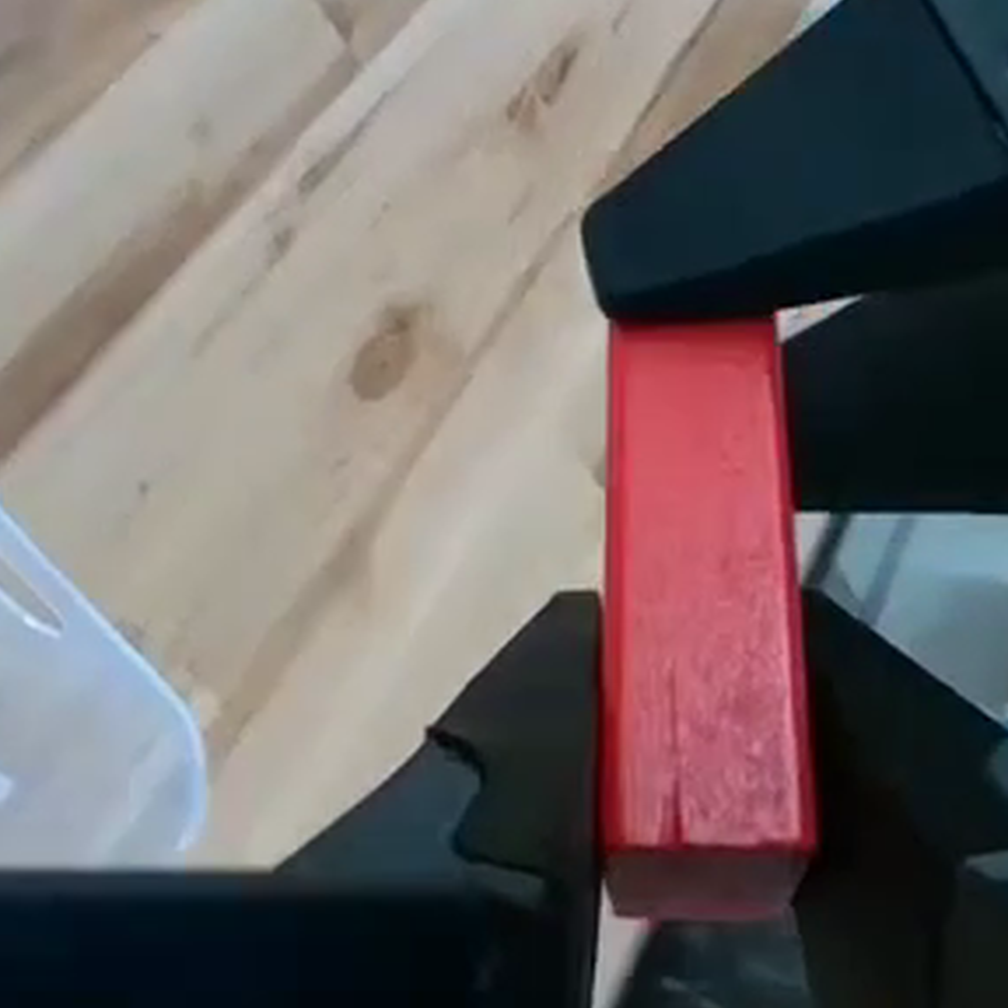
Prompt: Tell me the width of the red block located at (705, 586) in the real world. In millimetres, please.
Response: 15

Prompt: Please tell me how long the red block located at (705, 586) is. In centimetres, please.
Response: 4.8

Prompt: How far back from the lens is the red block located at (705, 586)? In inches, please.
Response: 3.4

